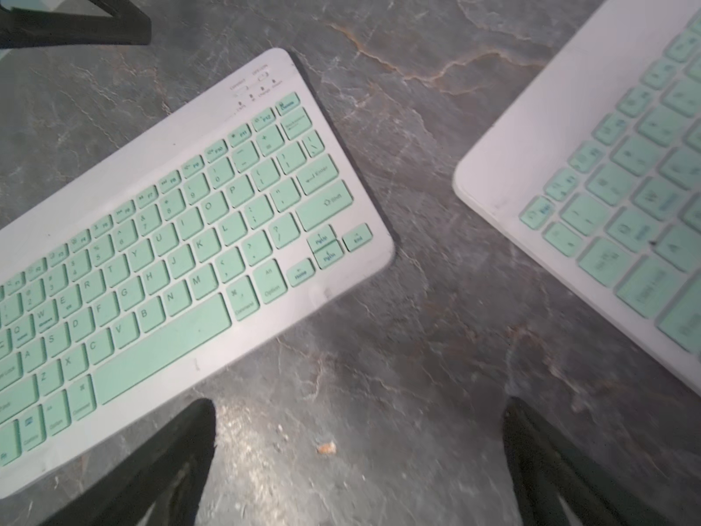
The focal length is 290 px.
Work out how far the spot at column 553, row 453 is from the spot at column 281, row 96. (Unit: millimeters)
199 mm
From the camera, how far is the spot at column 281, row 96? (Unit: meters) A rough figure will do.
0.18 m
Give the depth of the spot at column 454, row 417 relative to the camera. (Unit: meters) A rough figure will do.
0.13 m
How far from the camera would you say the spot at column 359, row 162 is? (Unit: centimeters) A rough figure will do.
16 cm
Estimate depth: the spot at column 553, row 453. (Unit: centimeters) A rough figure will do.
7 cm
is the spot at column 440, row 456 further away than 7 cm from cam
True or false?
True
